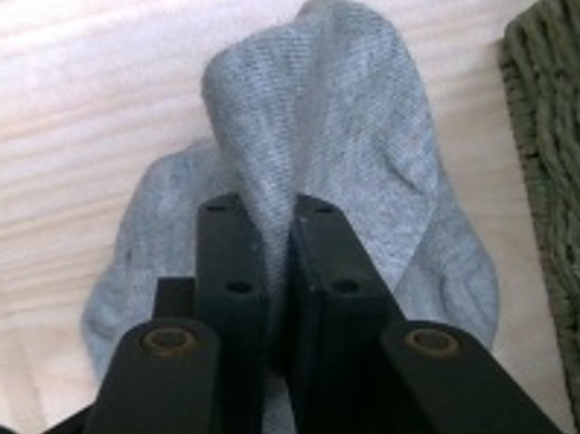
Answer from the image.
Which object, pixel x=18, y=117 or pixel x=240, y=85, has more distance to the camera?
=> pixel x=18, y=117
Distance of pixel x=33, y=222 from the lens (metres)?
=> 0.181 m
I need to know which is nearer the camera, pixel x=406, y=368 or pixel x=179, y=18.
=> pixel x=406, y=368
